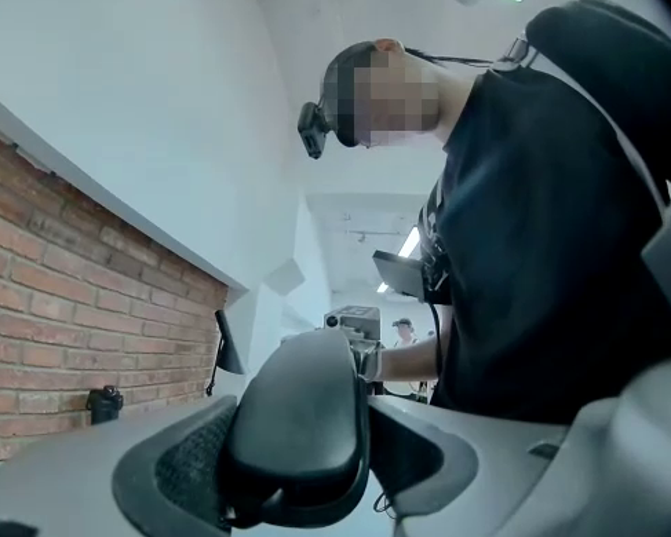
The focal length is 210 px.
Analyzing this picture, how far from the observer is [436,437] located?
0.06m

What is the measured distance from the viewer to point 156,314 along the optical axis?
0.54m

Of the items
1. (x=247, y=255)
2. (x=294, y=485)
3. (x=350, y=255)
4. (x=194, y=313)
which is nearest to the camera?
(x=294, y=485)

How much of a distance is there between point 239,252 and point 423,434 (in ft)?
3.12

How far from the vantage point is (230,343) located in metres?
0.73

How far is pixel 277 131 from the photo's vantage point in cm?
132.6

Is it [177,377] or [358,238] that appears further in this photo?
[358,238]

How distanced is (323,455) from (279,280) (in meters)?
1.16

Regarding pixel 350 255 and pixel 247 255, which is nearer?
pixel 247 255

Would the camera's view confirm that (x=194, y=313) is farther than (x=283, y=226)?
No

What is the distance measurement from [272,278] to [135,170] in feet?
2.72

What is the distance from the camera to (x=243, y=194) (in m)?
0.90

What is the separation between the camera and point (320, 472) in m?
0.06

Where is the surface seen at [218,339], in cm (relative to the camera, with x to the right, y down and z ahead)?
(-59.5, 36.0, 91.6)

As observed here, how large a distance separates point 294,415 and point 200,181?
2.528 feet

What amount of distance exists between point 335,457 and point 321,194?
1.46m

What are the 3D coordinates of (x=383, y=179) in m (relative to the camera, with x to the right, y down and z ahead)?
(0.340, -0.613, 1.415)

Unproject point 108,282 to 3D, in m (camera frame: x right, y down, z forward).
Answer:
(-0.613, 0.020, 0.367)

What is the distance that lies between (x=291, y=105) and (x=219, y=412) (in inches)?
86.26

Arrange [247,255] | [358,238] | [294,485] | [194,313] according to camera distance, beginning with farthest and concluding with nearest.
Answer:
[358,238] > [247,255] > [194,313] > [294,485]

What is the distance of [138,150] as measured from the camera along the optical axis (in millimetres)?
345

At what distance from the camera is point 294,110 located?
5.457ft

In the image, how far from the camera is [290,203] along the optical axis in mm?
1190
